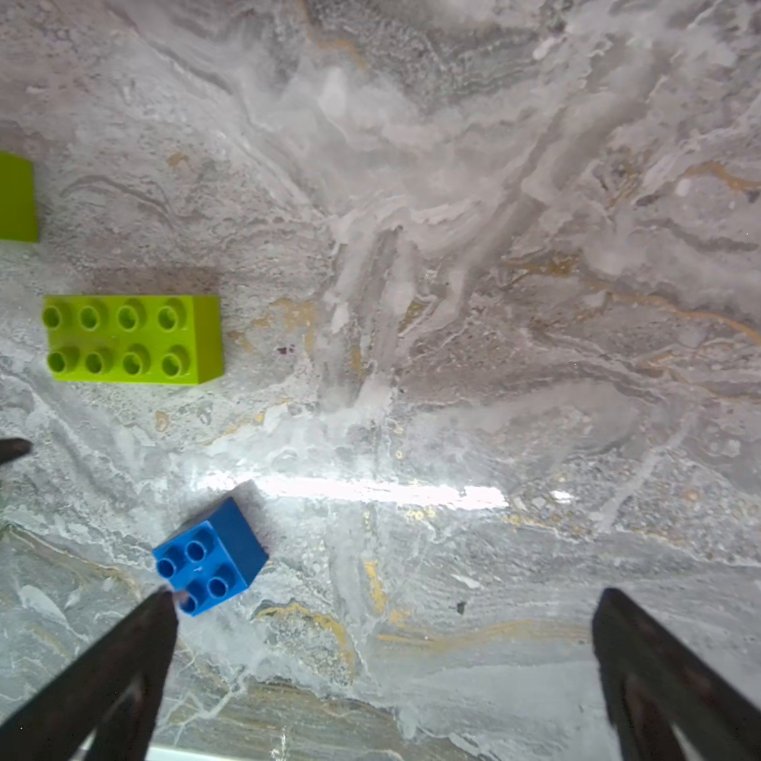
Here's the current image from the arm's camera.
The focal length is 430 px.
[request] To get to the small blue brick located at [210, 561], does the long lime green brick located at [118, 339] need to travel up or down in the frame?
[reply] down
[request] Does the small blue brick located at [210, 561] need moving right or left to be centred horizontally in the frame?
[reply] right
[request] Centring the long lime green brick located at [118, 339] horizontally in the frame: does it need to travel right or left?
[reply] right
